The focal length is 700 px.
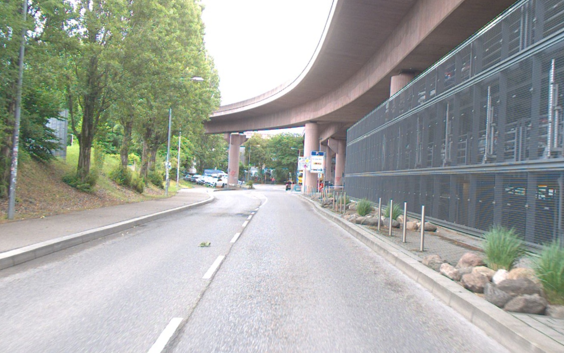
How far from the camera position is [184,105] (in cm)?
4550

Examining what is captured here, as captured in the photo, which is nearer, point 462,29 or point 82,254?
point 82,254

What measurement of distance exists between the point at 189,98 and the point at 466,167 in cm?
2691

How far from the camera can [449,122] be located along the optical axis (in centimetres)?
2455

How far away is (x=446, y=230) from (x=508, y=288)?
14.3m

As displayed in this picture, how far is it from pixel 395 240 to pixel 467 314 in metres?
8.30

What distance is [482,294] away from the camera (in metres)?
8.61

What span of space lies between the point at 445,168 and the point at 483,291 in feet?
52.2

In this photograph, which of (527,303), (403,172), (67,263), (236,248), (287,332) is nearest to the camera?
(287,332)

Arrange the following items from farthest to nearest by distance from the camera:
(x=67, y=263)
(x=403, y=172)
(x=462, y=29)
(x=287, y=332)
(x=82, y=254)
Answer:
(x=403, y=172)
(x=462, y=29)
(x=82, y=254)
(x=67, y=263)
(x=287, y=332)

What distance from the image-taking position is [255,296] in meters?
8.99

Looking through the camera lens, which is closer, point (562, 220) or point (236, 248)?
point (562, 220)

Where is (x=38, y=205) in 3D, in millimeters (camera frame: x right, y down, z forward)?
(-8903, 1027, 25712)

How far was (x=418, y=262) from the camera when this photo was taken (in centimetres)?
1176

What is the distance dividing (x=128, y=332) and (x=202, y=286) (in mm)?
2967

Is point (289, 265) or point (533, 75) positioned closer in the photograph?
point (289, 265)

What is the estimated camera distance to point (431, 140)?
27.3m

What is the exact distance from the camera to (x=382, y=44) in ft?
158

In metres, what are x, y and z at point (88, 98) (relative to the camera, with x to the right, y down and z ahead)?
(-9.53, -3.67, 34.62)

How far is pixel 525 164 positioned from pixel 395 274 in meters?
6.70

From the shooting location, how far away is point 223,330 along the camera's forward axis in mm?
6970

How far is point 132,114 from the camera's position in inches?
1457

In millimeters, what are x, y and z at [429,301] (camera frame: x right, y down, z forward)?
(1887, 1522, 8877)
